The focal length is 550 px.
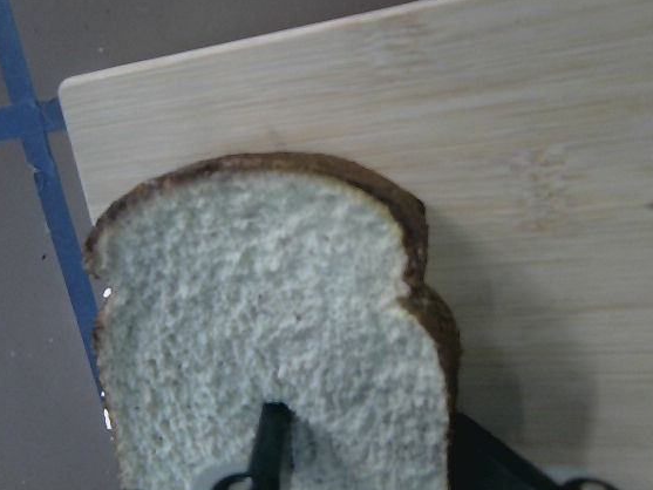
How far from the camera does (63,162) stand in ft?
0.564

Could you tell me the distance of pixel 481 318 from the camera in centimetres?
13.6

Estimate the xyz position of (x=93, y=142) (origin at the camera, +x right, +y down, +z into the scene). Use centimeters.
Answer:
(-6.6, -2.9, 15.3)

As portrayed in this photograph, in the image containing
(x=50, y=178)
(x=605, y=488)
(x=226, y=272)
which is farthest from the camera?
(x=50, y=178)

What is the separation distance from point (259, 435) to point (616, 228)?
0.323 ft

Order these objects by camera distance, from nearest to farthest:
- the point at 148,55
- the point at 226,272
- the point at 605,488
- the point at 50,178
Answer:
the point at 605,488 < the point at 226,272 < the point at 148,55 < the point at 50,178

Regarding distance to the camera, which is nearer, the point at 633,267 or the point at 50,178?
the point at 633,267

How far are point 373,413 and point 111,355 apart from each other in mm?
71

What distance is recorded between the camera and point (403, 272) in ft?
0.387

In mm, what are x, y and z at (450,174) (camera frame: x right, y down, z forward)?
(29, -17, 129)

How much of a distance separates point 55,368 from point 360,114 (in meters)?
0.148

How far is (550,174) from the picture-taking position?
0.123 meters

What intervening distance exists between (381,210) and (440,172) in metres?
0.022

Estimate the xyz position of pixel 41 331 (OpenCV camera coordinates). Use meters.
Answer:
(-0.102, 0.031, 0.196)

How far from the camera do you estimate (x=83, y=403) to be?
20.0 cm

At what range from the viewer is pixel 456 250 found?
133mm

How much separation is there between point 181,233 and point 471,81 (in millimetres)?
76

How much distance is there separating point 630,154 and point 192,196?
98mm

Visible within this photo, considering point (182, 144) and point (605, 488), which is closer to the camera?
point (605, 488)

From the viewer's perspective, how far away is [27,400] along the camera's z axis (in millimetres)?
208

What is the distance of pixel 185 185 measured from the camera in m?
0.128

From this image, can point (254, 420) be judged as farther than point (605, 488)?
Yes

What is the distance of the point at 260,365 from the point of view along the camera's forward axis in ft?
0.442
